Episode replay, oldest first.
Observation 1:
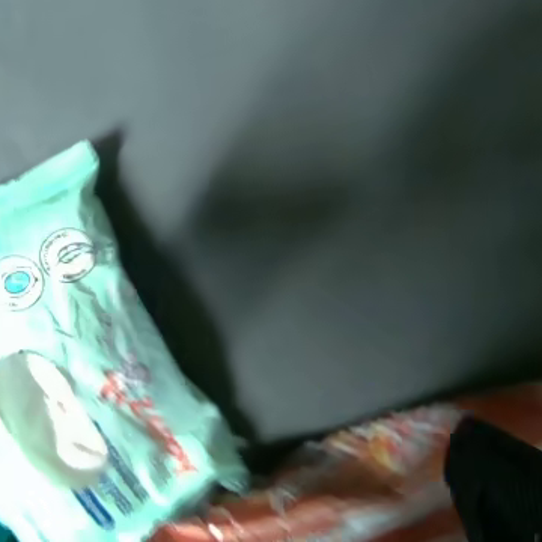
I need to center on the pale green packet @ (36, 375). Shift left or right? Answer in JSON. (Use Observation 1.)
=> {"estimate": "left"}
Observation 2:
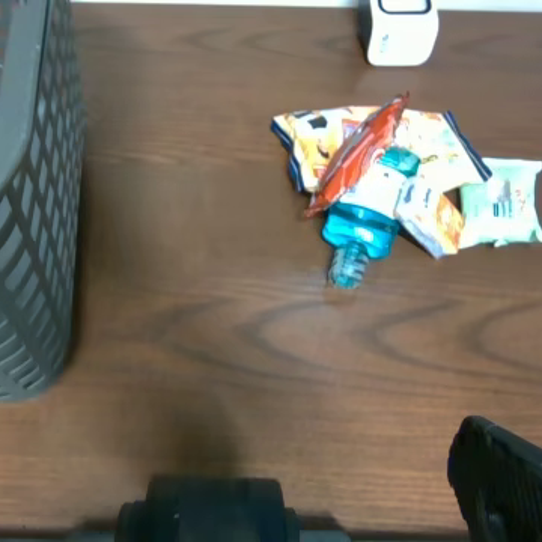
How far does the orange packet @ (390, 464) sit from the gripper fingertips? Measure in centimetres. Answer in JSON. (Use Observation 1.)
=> {"estimate_cm": 9.5}
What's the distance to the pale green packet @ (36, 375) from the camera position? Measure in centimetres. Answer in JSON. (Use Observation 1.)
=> {"estimate_cm": 13.8}
